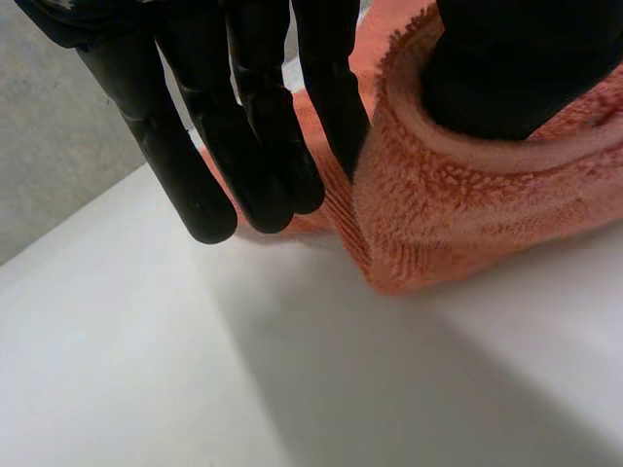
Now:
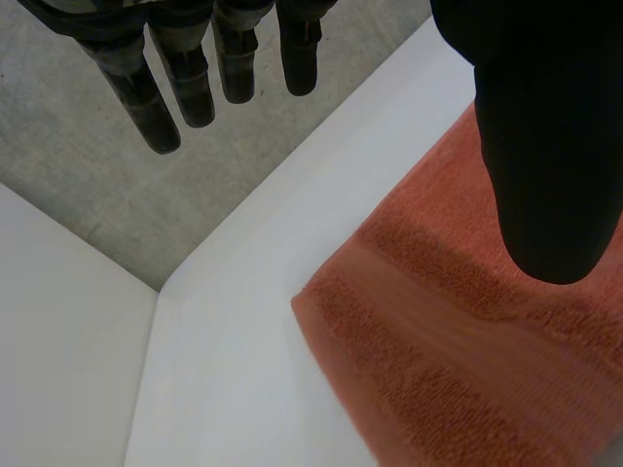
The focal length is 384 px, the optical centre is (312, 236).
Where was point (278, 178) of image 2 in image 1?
[114, 193]
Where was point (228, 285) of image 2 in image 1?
[16, 304]
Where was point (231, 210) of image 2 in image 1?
[61, 220]
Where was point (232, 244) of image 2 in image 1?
[43, 258]
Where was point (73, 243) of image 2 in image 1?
out of view
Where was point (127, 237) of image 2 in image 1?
out of view
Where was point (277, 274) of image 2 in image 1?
[62, 298]
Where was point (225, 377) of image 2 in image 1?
out of view
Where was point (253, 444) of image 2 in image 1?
out of view
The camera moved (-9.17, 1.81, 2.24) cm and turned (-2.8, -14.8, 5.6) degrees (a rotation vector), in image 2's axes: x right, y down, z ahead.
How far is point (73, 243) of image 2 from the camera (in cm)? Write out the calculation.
In image 1: out of view, so can't triangulate
Depth by eye ≈ 55.3 cm
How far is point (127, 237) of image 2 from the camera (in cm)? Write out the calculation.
In image 1: out of view, so can't triangulate
Depth by eye ≈ 61.7 cm
